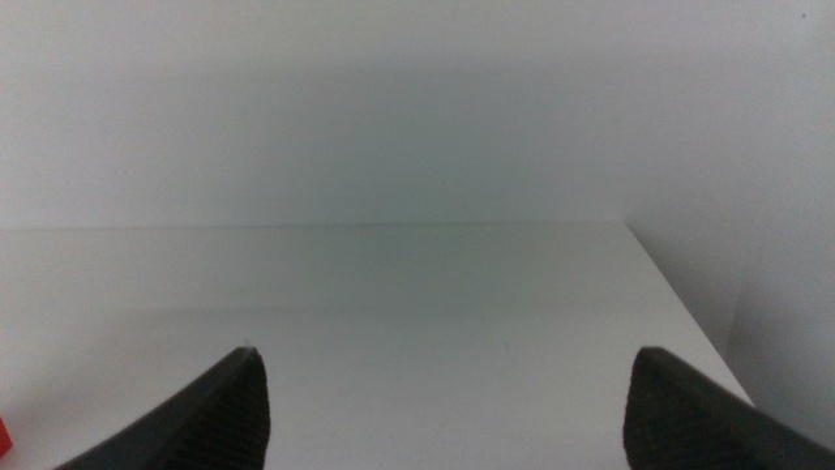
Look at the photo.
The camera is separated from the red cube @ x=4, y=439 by 34.9 centimeters.
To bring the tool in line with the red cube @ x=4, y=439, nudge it left.
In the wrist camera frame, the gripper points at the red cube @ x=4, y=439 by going down.
